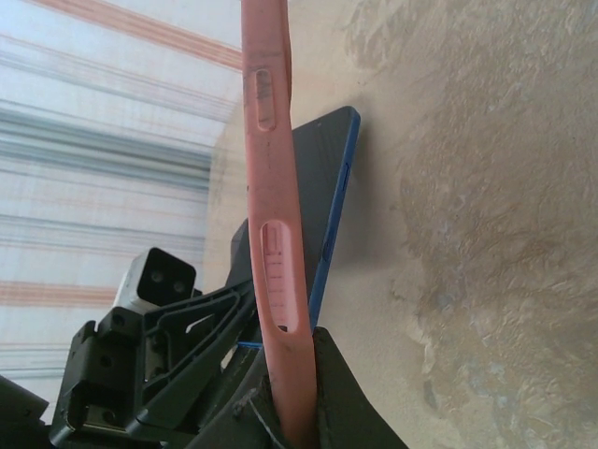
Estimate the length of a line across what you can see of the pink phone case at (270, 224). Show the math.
Actual size: about 1.1 cm
Edge pixels: (248, 226), (301, 222)
Size in the image = sqrt((301 - 248)^2 + (226 - 222)^2) = 53 px
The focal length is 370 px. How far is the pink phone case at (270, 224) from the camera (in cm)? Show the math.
Depth = focal length * actual size / size in the image = 370 * 1.1 / 53 = 7.7 cm
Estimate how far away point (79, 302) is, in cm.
58.3
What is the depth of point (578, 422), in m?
0.10
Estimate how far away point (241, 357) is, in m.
0.19
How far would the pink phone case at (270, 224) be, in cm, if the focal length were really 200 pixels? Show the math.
Depth = focal length * actual size / size in the image = 200 * 1.1 / 53 = 4.2 cm
